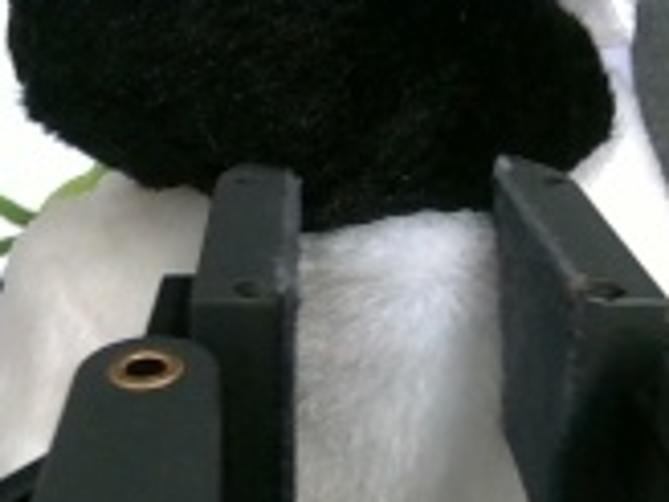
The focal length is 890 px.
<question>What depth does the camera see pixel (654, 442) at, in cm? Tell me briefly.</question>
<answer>Along the camera's viewing axis, pixel (654, 442) is 7.8 cm out.</answer>
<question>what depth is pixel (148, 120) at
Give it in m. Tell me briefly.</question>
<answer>The camera sees pixel (148, 120) at a depth of 0.103 m.</answer>
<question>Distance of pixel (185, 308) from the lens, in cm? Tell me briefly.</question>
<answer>From the lens, pixel (185, 308) is about 8.7 cm away.</answer>
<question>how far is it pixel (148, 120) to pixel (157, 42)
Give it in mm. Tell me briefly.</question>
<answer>The segment joining pixel (148, 120) and pixel (157, 42) has a length of 10 mm.</answer>
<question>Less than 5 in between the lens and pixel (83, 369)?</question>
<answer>yes</answer>
